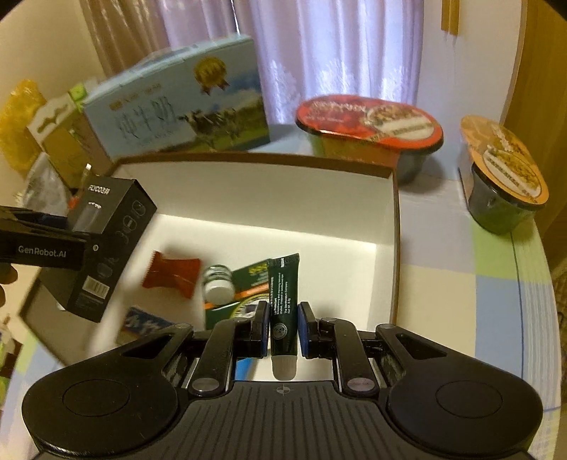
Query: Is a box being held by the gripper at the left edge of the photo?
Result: Yes, the gripper at the left edge is holding a box.
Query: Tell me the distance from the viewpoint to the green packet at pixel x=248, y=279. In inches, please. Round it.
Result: approx. 11 inches
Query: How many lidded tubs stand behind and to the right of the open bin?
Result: Two tubs.
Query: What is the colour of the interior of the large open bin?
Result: The interior of the bin is white.
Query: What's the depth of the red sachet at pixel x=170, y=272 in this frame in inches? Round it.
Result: approx. 11 inches
